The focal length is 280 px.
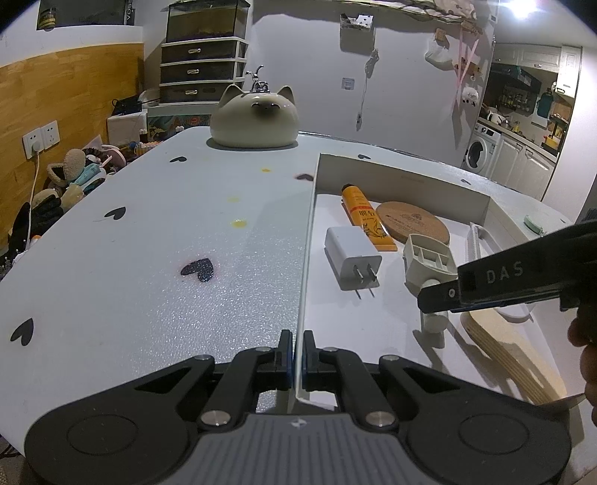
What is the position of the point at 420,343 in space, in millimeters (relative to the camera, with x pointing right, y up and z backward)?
(91, -53, -187)

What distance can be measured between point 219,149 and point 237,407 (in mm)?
491

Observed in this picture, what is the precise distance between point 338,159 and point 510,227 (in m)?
0.249

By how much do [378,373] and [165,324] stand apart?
147 mm

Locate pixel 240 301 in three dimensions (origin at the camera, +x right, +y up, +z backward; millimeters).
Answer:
(-42, -22, -203)

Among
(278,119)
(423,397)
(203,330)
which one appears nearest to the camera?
(423,397)

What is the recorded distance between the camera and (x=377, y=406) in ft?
0.204

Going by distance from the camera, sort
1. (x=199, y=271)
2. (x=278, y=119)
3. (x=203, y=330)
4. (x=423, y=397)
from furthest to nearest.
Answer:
(x=278, y=119), (x=199, y=271), (x=203, y=330), (x=423, y=397)

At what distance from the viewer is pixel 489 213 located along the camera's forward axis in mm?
337

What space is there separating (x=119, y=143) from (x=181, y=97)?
330 mm

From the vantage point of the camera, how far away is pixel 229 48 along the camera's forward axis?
2.548 ft

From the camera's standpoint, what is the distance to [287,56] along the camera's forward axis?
37.46 inches

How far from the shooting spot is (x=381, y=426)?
5.5cm

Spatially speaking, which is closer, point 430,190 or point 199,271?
point 199,271

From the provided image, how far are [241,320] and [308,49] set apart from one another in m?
1.243

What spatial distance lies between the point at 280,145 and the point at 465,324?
1.452 feet

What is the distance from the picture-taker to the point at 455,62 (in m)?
0.838

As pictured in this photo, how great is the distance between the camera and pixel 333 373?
0.317 ft

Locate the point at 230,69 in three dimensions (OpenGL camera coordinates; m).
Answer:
(-0.258, 0.774, -0.836)

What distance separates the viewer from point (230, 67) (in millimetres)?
829

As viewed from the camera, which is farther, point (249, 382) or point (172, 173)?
point (172, 173)

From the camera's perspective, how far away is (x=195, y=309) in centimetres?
19.1

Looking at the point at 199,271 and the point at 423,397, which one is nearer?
the point at 423,397
